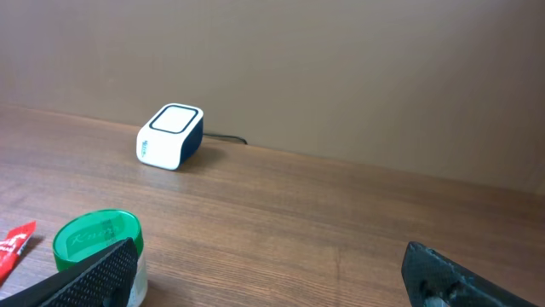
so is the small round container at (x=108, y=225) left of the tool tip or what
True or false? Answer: True.
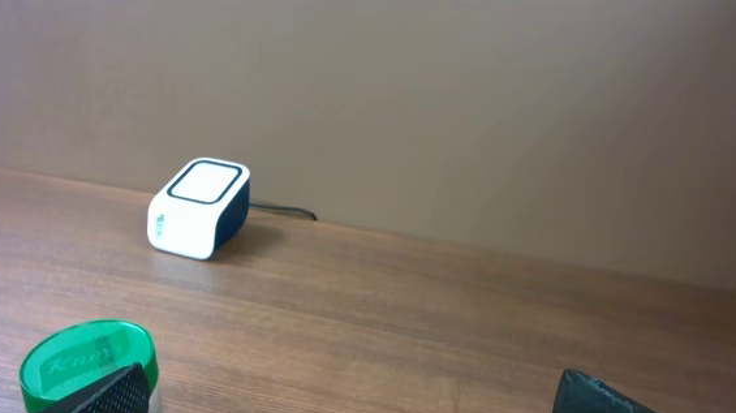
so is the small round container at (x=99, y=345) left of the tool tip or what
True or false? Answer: True.
